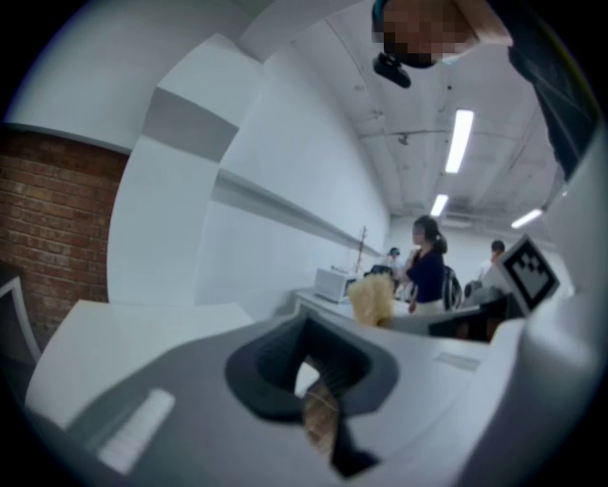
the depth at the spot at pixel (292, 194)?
approx. 39.0 in
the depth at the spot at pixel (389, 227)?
approx. 173.7 in
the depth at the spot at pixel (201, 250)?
approx. 28.2 in
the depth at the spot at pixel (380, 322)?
approx. 5.4 in
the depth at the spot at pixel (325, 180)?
approx. 50.5 in
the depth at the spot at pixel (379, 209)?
approx. 121.0 in
